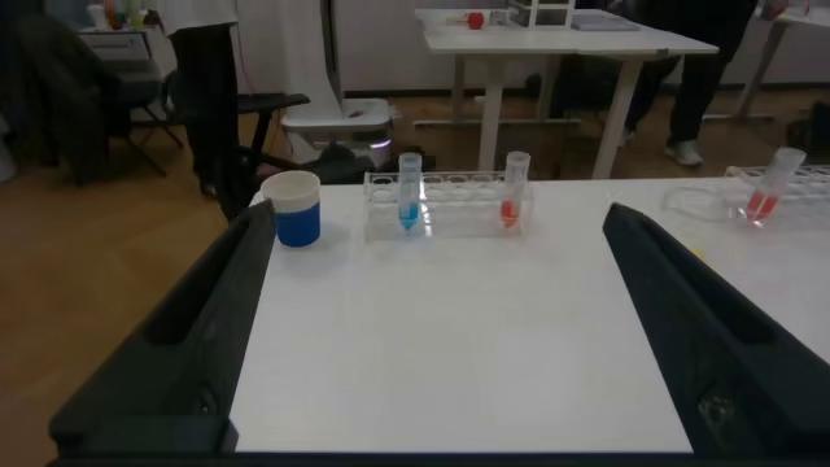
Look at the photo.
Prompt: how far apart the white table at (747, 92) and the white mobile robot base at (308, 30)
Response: 293.4 cm

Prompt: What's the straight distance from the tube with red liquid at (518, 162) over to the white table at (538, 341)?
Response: 23.0 cm

